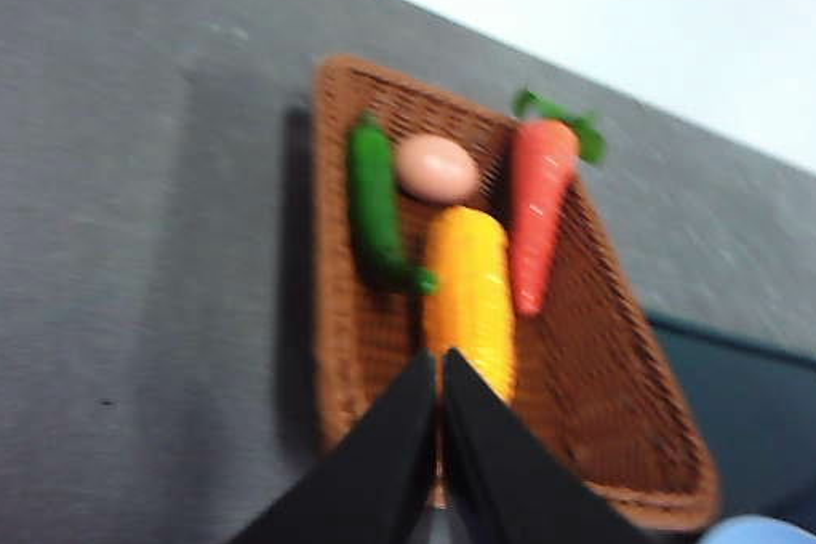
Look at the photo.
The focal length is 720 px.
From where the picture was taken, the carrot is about 465 mm away.
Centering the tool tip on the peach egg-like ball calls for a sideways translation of 2 mm to the left.
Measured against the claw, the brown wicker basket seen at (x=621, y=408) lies right.
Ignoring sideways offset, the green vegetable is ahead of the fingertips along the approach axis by 275 mm.
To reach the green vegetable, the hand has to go left.
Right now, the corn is 239 mm from the gripper tips.
